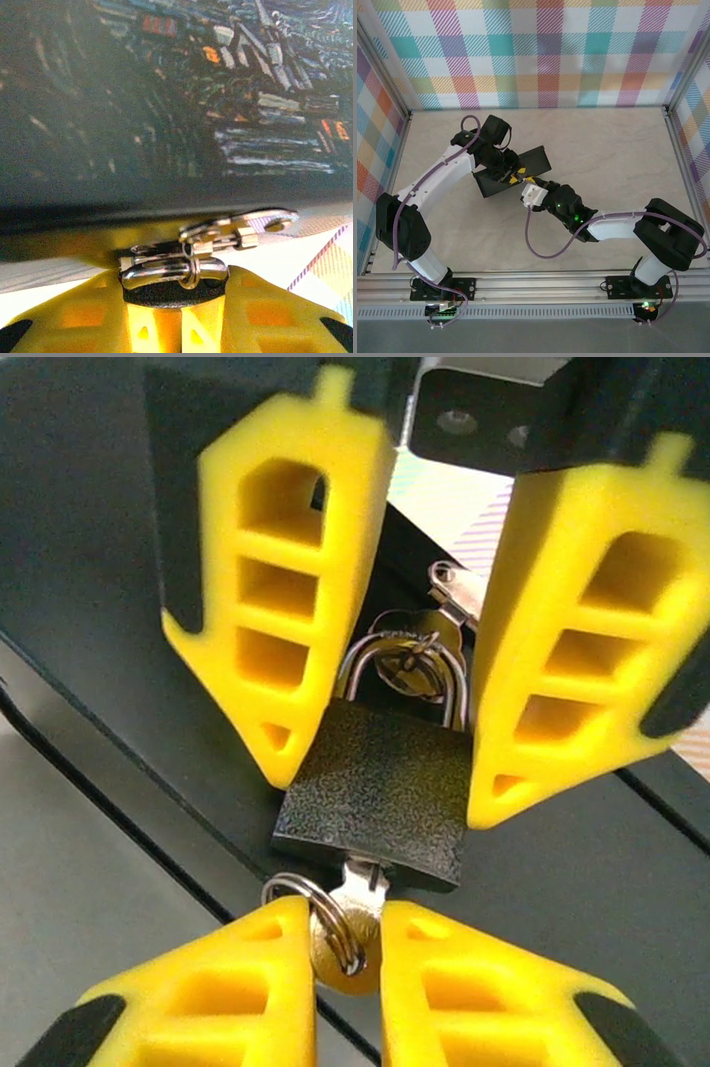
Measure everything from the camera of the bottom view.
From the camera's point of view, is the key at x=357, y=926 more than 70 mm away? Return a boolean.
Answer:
true
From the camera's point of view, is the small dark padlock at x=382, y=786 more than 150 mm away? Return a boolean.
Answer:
false
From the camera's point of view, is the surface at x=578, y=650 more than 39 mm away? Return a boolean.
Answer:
true
